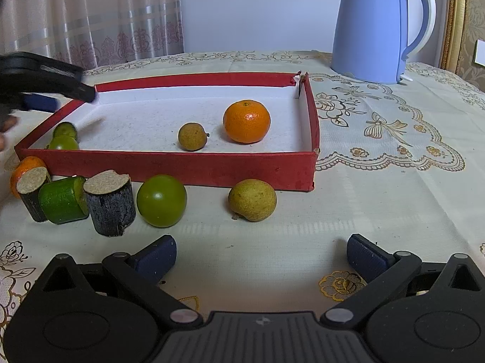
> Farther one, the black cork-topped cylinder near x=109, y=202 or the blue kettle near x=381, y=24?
As for the black cork-topped cylinder near x=109, y=202 and the blue kettle near x=381, y=24, the farther away is the blue kettle.
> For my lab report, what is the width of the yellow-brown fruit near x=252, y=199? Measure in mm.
A grasp on the yellow-brown fruit near x=252, y=199 requires a jaw opening of about 30 mm.
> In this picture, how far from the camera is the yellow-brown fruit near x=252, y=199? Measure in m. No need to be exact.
The depth of the yellow-brown fruit near x=252, y=199 is 0.16 m.
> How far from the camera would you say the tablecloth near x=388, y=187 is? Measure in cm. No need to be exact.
Seen from the camera, the tablecloth near x=388, y=187 lies at a depth of 20 cm.
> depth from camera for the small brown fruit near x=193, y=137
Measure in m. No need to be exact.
From the lens, the small brown fruit near x=193, y=137 is about 0.23 m away.
